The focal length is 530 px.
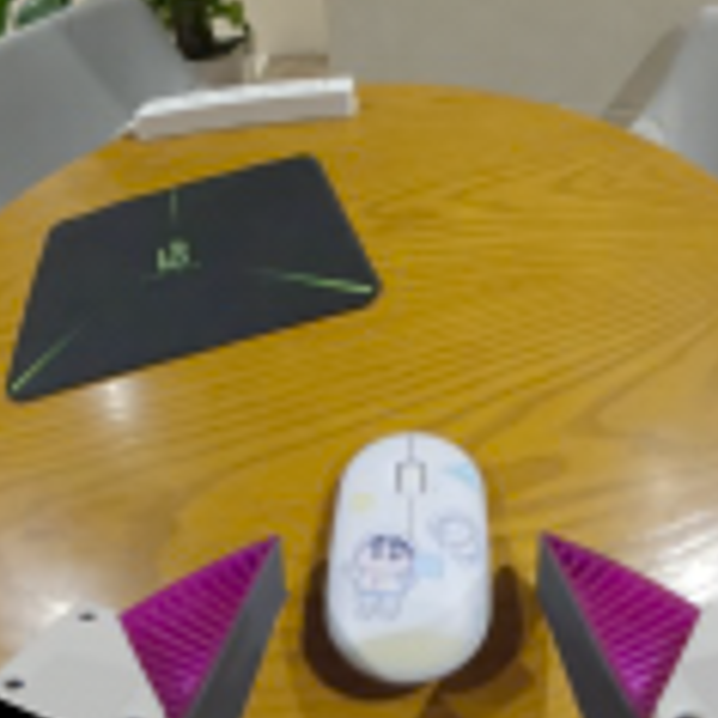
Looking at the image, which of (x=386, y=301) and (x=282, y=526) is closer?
(x=282, y=526)

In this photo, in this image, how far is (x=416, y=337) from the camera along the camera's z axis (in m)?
0.289

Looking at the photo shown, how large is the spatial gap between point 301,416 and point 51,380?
0.535ft

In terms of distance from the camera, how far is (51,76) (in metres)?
0.857

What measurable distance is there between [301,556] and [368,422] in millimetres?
73

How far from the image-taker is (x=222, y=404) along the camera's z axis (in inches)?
10.58

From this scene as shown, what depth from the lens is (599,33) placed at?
0.829 m

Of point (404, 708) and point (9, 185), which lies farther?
point (9, 185)

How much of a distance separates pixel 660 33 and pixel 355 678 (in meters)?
1.188

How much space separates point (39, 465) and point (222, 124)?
1.276ft

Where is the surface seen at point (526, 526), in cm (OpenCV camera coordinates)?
(7.0, 7.2, 21.1)

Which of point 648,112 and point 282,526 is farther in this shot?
point 648,112

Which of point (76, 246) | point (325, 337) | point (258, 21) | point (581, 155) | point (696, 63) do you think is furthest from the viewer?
point (258, 21)

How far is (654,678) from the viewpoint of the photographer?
0.076m

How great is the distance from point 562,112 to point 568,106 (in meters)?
0.582

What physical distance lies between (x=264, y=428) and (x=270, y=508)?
4.3 cm

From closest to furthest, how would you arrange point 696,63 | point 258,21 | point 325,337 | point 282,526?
point 282,526, point 325,337, point 696,63, point 258,21

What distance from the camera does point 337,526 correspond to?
0.199 metres

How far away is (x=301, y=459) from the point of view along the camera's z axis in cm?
24.4

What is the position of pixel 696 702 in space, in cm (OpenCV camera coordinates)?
(5.5, 6.0, 6.2)

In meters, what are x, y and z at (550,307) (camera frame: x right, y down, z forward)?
(0.112, -0.030, 0.297)

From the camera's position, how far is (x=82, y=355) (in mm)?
297

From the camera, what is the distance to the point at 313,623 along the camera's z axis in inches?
7.57
